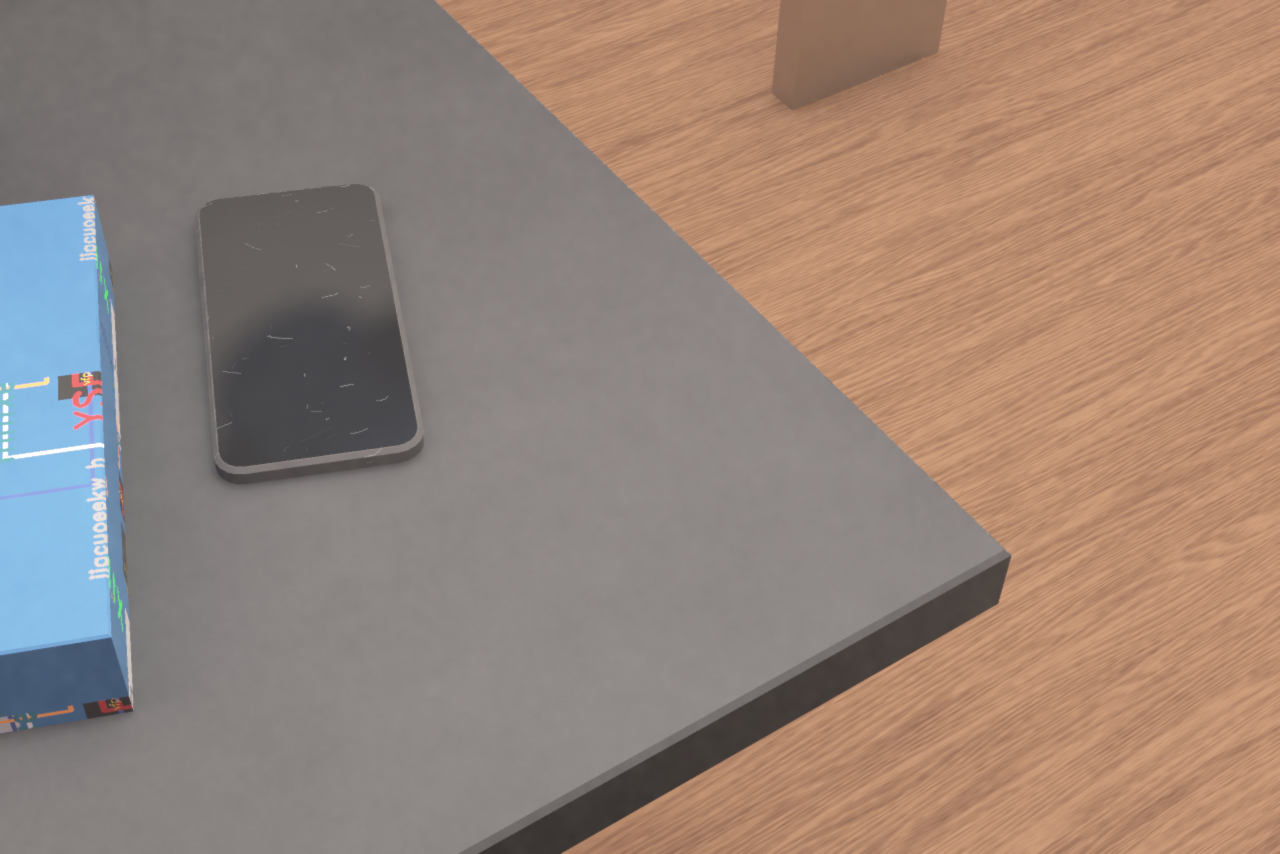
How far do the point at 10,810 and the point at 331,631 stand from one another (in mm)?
107

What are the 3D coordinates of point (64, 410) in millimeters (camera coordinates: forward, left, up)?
(576, 184, 5)

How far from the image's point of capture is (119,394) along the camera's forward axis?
63.5 cm

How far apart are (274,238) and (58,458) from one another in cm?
15.2

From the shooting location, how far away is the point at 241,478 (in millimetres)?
603

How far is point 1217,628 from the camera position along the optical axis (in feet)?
5.079

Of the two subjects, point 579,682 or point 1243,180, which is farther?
point 1243,180

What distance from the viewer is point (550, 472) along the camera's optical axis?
2.017 feet

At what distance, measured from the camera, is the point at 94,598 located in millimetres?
524

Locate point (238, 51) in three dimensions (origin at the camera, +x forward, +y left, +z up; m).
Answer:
(0.779, 0.173, 0.162)

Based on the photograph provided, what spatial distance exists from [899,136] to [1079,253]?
25.7 cm

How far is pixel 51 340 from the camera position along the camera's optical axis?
598 millimetres

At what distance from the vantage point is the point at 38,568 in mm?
531

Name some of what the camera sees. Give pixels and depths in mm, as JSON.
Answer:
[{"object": "phone", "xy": [304, 335], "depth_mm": 646}]

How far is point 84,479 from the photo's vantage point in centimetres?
55.6

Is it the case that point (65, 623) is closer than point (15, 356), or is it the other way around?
point (65, 623)

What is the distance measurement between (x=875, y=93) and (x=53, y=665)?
167.5 centimetres

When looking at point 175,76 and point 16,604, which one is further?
point 175,76
